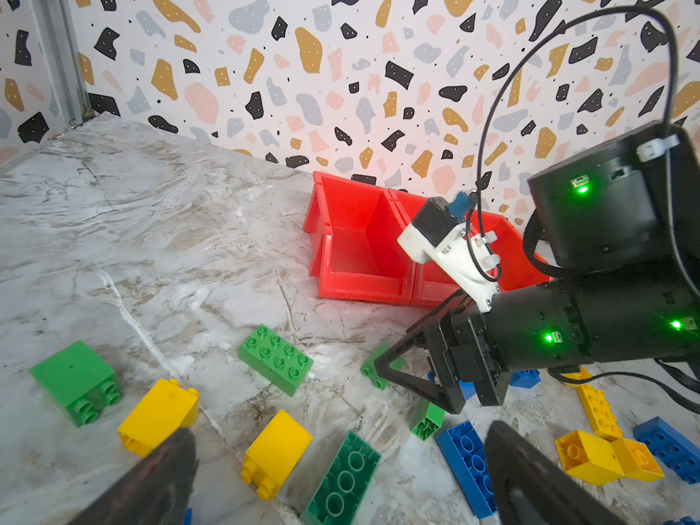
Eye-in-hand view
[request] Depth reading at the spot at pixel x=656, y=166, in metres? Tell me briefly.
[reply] The camera is 0.155 m from the spot at pixel x=656, y=166.
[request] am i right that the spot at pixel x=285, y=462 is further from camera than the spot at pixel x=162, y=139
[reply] no
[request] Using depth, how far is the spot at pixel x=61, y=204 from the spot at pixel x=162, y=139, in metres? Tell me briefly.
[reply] Just about 0.220 m.
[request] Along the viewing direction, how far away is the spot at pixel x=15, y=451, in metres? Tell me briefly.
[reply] Somewhere near 0.175 m.
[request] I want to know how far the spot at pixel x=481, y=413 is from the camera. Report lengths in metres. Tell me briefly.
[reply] 0.321 m from the camera.
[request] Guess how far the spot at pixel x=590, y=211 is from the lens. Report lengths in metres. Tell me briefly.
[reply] 0.167 m or so.
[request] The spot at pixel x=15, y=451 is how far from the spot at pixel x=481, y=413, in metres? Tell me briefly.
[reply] Around 0.390 m, point to point.
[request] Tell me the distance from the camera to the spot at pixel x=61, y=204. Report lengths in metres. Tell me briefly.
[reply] Depth: 0.331 m.
